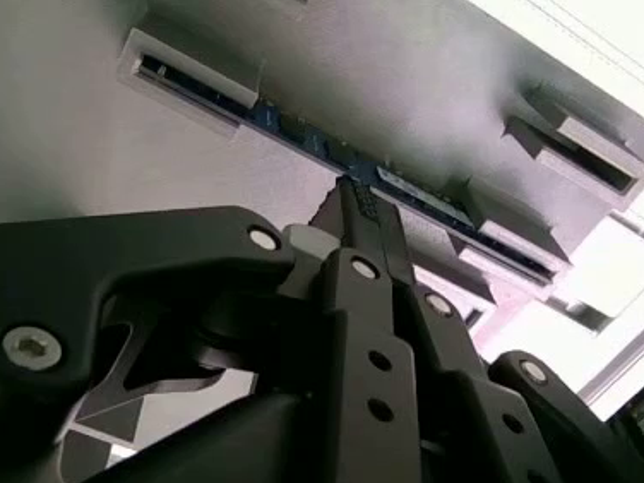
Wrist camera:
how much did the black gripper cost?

i can't tell what the gripper cost from a photo.

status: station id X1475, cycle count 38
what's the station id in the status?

the station id is X1475.

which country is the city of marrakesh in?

marrakesh is in morocco.

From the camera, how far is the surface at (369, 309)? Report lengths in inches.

Approximately 4.4 inches.

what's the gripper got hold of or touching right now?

its tips are on a long, thin blue circuit board that looks like a ram stick.

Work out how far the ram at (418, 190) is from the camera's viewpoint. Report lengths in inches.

The ram at (418, 190) sits about 8.1 inches away.

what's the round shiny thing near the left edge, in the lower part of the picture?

a metal screw

